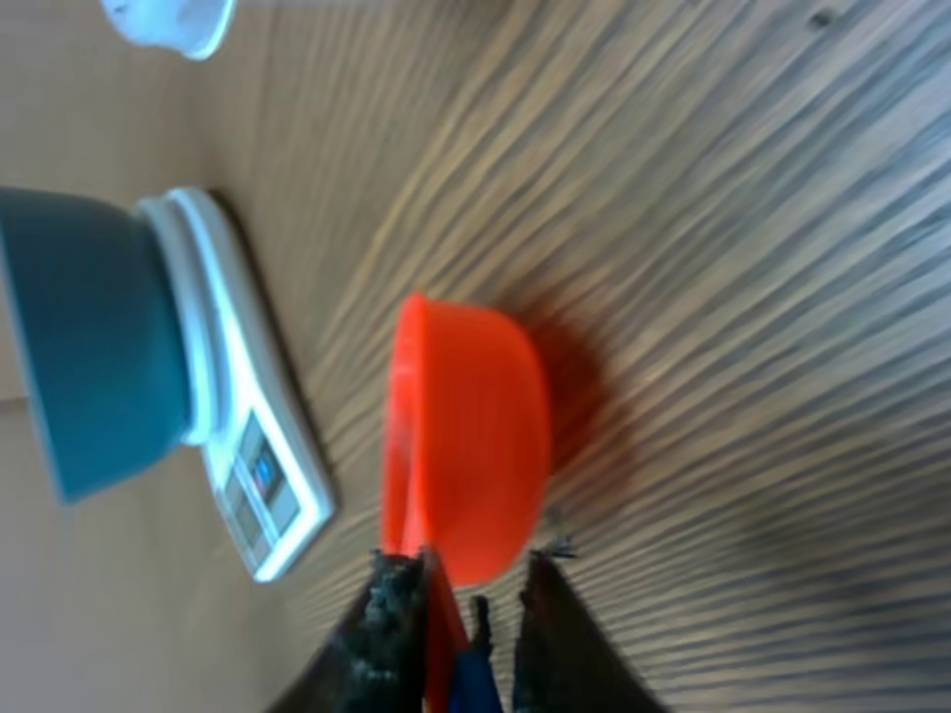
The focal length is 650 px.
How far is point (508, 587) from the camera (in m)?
0.184
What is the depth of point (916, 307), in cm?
8.7
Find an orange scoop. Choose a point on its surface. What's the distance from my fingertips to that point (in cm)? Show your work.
Where the fingertips would meet: at (484, 589), depth ≈ 9.5 cm
Orange scoop: at (466, 407), depth ≈ 12.5 cm
Forward = object depth - fingertip depth = 12.5 - 9.5 = 3.0 cm
Right of the fingertips ≈ -0.4 cm
Down from the fingertips ≈ -2.5 cm
Straight-line distance = sqrt(forward^2 + right^2 + down^2) = sqrt(3.0^2 + (-0.4)^2 + (-2.5)^2) = 3.9 cm
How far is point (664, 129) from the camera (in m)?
0.115
